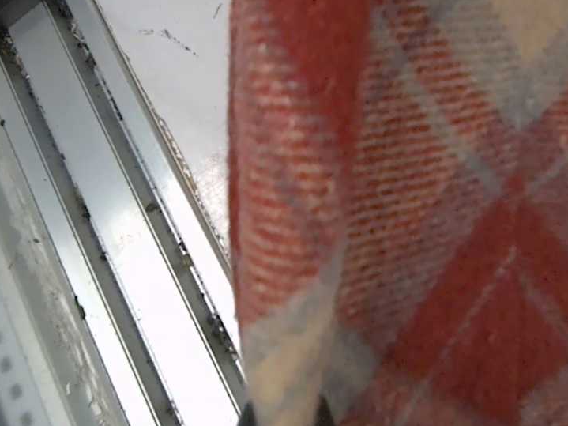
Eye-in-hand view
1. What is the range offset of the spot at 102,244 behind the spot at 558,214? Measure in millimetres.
90 mm
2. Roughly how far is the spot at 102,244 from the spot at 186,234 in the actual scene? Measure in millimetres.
38 mm
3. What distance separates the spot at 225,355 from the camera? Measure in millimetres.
201 mm
